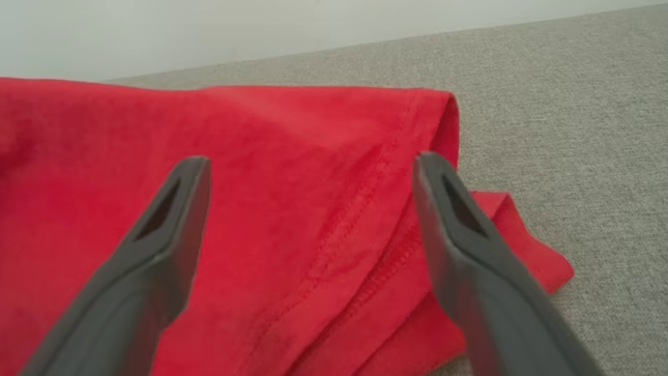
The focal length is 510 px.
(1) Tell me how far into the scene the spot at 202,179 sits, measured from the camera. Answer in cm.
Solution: ~9.9 cm
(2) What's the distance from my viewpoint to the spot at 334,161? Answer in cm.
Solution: ~16.9 cm
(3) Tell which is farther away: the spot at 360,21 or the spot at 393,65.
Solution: The spot at 360,21
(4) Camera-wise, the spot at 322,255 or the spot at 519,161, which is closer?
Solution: The spot at 322,255
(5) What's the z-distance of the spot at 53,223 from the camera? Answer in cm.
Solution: ~19.4 cm
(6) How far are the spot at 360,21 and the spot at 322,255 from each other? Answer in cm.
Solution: ~41.8 cm
